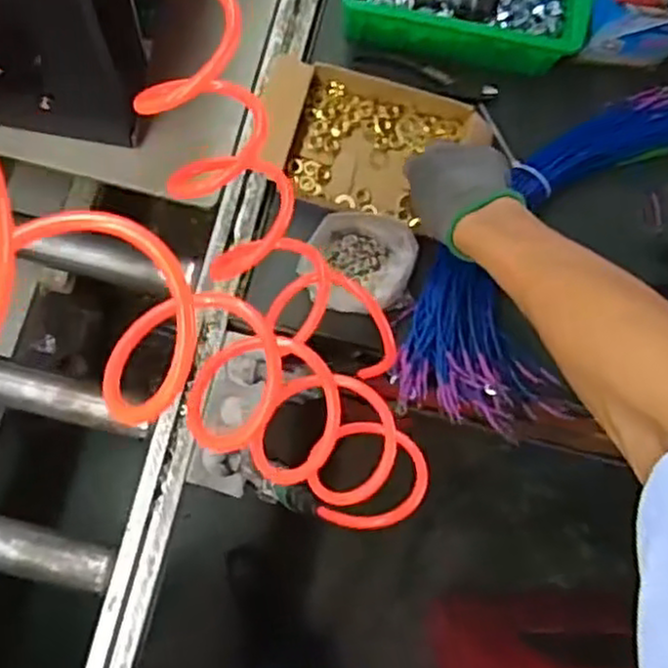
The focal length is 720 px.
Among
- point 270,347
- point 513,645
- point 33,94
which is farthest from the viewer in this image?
point 513,645

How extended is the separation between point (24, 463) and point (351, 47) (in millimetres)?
977

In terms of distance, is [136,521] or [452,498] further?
[452,498]

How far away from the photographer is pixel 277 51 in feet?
2.512

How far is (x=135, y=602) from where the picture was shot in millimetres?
672

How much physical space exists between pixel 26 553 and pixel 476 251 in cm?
49.6

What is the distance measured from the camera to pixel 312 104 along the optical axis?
727 millimetres

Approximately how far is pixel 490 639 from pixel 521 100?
0.922 m

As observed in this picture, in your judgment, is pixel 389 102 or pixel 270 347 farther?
pixel 389 102

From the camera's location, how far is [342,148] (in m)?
0.733

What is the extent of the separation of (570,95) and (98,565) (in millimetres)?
680

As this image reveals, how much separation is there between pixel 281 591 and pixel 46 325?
2.306 feet

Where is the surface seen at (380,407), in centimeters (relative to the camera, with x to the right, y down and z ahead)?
(3.2, 5.1, 52.1)

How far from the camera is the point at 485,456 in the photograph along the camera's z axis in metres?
1.349

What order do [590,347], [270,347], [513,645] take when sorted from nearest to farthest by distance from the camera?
1. [270,347]
2. [590,347]
3. [513,645]

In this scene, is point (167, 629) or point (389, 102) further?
point (167, 629)

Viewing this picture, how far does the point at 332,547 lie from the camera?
137.6 centimetres

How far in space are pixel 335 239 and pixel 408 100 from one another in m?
0.168

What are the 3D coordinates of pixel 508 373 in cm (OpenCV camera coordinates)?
(16.4, 3.5, 70.5)

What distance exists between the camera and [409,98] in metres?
0.742

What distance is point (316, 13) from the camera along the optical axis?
2.530ft

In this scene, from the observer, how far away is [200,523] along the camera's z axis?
4.557 ft

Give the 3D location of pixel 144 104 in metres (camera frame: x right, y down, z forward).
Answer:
(-0.109, -0.132, 0.398)
